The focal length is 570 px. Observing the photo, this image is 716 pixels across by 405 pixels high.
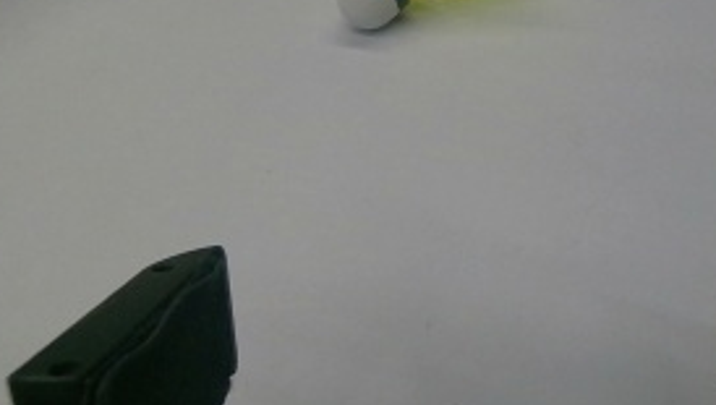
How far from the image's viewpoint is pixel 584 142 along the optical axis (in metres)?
0.18

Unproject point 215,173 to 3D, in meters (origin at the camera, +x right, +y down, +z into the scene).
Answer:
(-0.047, -0.009, 0.201)

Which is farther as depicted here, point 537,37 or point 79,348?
point 537,37

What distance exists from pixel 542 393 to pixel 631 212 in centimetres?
6.2

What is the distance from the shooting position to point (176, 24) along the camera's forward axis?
28.2cm

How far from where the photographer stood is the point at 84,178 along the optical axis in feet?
0.70

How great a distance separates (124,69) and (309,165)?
11.7 cm

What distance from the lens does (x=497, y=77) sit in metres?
0.21

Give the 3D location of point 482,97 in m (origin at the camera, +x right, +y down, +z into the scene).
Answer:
(0.045, -0.037, 0.202)

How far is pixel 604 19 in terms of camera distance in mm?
222

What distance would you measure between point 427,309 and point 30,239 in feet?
0.44

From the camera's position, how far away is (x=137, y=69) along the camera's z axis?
0.852 ft

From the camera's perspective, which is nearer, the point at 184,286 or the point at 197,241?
the point at 184,286

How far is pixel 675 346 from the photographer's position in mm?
124

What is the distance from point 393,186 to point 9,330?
116mm

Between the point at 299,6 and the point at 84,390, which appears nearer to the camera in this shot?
the point at 84,390

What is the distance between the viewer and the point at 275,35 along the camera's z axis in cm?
25.9

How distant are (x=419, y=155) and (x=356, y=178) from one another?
22mm

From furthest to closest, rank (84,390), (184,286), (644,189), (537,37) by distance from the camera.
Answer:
(537,37) → (644,189) → (184,286) → (84,390)

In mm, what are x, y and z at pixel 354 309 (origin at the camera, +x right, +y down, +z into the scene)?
(-1, 28, 151)

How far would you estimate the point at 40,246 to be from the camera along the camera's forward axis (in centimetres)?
19.2

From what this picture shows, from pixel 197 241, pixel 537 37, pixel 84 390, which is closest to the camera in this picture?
pixel 84 390

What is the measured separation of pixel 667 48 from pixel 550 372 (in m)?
0.14
